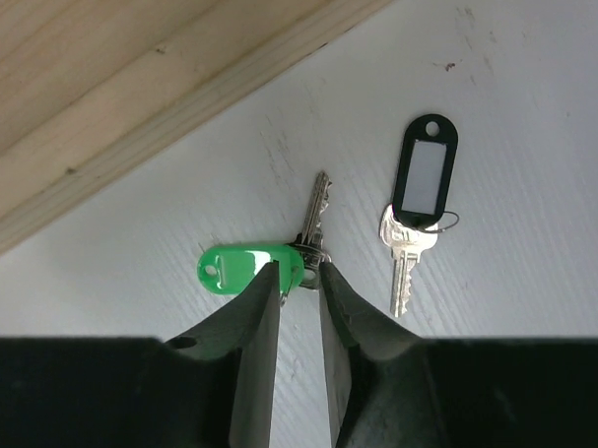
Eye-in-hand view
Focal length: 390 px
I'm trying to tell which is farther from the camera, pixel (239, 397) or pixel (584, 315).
pixel (584, 315)
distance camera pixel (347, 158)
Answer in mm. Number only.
166
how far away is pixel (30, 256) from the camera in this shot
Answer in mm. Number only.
179
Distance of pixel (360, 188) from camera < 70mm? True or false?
false
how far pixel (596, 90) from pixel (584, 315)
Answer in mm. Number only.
101
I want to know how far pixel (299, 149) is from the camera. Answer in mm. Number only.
166
